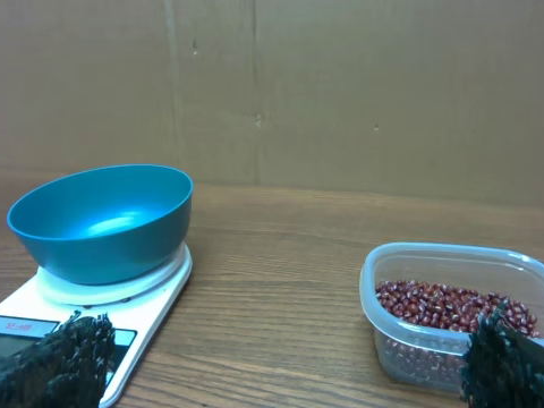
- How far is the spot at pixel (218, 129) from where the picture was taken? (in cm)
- approx. 62.6 cm
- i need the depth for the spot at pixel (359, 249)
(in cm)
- approx. 45.6 cm
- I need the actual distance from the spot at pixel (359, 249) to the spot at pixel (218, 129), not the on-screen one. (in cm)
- approx. 31.9 cm
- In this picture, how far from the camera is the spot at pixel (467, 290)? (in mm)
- approx. 318 mm
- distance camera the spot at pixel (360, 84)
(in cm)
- approx. 54.3 cm
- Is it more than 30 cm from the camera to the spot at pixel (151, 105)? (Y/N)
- Y
